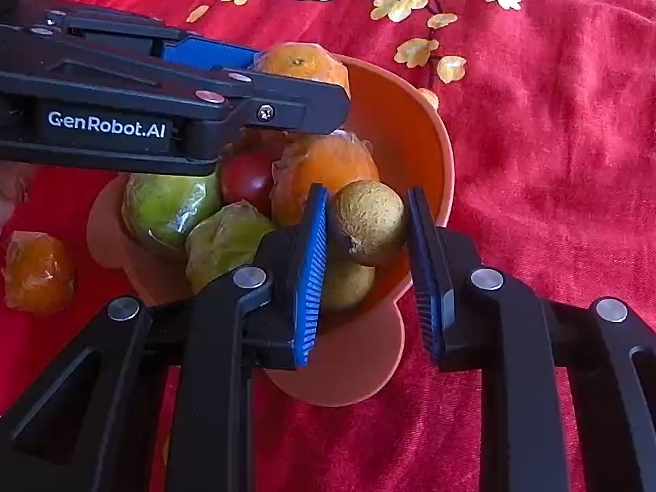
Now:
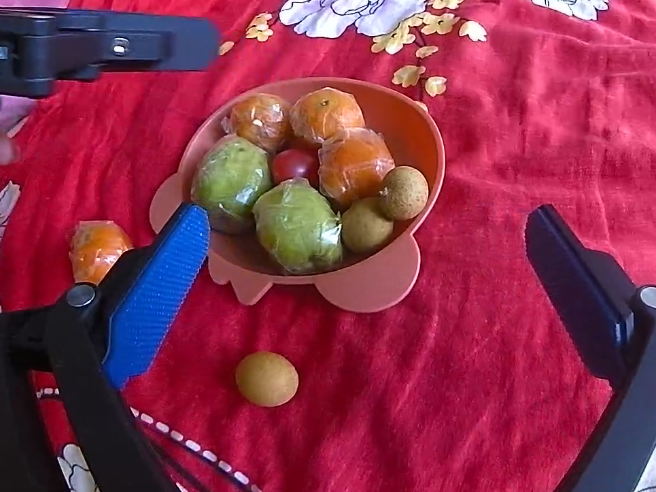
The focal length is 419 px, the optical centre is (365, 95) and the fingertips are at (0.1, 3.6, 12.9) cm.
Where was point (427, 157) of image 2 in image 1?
[430, 175]
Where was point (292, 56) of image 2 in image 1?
[273, 23]
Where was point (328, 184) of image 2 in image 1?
[282, 215]
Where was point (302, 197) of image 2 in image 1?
[241, 235]
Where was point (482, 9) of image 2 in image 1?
out of view
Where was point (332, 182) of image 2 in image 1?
[287, 212]
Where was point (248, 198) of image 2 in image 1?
[184, 225]
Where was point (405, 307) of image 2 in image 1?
[380, 402]
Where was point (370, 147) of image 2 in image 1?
[346, 163]
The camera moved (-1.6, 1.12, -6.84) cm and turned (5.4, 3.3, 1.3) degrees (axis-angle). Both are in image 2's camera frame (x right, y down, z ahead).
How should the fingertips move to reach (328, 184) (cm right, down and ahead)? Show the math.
Same point in image 1: (282, 215)
Lens distortion: small
Corrected for the turn = (282, 215) rotated by (-5.4, -3.3, -1.3) degrees = (257, 263)
Disparity in y = 263 - 184 = 79 px
Pixels from centre = 263 - 95 = 168 px
Depth = (focal length * move down - pixels from centre * move ahead) / disparity = (419 * 1.12 - 168 * (-6.84)) / 79 = (469.28 - (-1149.12)) / 79 = 1618.4 / 79 = 20.5 cm
Right of the camera = (x - centre x) * depth / focal length = (328 - 365) * 20.5 / 419 = -1.8 cm
Down from the camera = (y - centre y) * depth / focal length = (184 - 95) * 20.5 / 419 = 4.4 cm
Offset = (right, down, depth) - fingertips = (-1.8, 4.4, 20.5) - (0.1, 3.6, 12.9) = (-1.9, 0.8, 7.6) cm
Between the fingers? no
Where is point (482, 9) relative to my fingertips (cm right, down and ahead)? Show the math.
Same point in image 1: out of view, so can't triangulate
Estimated depth: about 30.3 cm
Right of the camera: about 8.9 cm
Down from the camera: about -6.5 cm
Offset = (right, down, depth) - fingertips = (8.9, -6.5, 30.3) - (0.1, 3.6, 12.9) = (8.8, -10.1, 17.4) cm
Between the fingers? no
